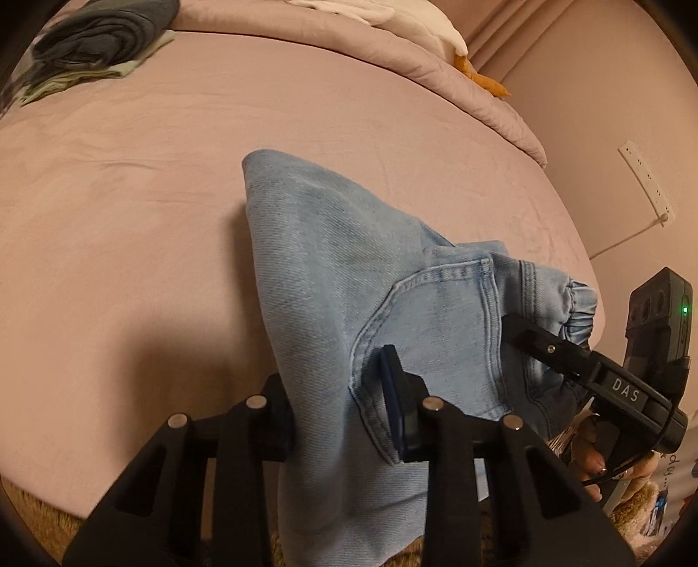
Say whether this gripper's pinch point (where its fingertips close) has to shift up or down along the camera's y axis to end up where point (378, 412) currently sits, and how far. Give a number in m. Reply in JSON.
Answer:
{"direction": "down", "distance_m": 0.023}

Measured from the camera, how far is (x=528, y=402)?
144mm

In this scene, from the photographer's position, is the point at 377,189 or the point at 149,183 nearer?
the point at 149,183

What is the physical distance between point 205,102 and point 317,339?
27.9 cm

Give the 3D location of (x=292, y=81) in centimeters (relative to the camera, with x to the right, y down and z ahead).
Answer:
(-7.8, -28.1, 28.5)

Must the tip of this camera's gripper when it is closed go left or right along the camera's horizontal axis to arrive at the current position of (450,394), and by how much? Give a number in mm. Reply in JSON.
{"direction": "right", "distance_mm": 61}

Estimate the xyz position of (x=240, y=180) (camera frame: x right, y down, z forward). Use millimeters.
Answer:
(-84, -82, 185)

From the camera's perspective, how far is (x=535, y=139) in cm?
70.6

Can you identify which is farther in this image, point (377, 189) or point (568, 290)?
point (377, 189)

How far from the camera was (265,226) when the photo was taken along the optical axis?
101 mm

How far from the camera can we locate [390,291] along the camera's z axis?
0.135 m

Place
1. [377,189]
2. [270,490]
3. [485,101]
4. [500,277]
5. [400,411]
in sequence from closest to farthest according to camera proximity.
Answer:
1. [400,411]
2. [270,490]
3. [500,277]
4. [377,189]
5. [485,101]

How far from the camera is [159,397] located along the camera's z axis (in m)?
0.107

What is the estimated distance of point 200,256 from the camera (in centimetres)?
15.0

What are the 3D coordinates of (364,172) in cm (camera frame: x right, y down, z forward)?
(1.4, -11.2, 25.0)

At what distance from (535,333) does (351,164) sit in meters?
0.219

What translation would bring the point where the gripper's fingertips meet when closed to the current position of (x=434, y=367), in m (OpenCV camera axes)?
(0.048, 0.011, 0.011)

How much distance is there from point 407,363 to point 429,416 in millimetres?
63

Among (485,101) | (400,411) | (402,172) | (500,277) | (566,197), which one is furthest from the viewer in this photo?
(566,197)

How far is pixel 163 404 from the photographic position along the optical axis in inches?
4.19

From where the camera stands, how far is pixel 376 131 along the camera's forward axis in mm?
301

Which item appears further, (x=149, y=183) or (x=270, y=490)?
(x=149, y=183)

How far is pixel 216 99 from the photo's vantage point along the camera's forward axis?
21.2 centimetres

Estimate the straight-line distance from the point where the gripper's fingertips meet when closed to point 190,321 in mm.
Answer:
91

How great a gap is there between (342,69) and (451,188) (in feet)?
0.997

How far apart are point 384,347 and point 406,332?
27mm

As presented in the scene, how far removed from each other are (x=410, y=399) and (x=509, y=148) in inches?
33.32
